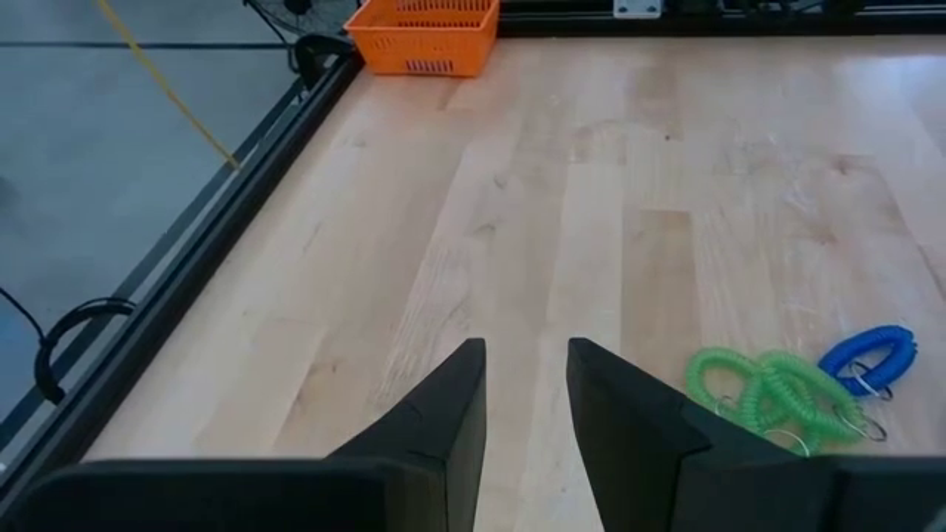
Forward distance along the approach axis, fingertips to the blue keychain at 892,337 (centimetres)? 14.2 centimetres.
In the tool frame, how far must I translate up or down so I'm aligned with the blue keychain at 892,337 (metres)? Down by 0.071 metres.
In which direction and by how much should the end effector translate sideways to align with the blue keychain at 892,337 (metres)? Right by 0.223 metres.
